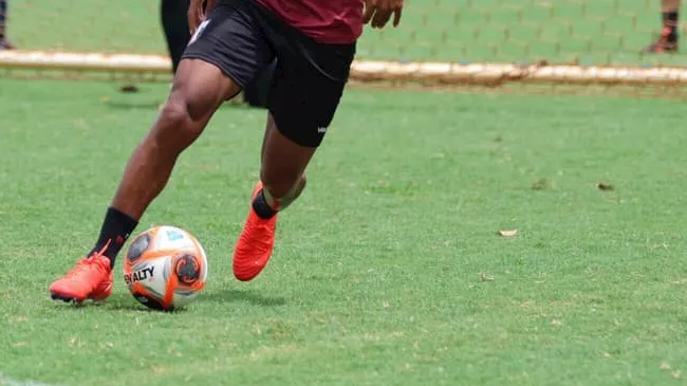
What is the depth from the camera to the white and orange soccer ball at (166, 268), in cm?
1147.7
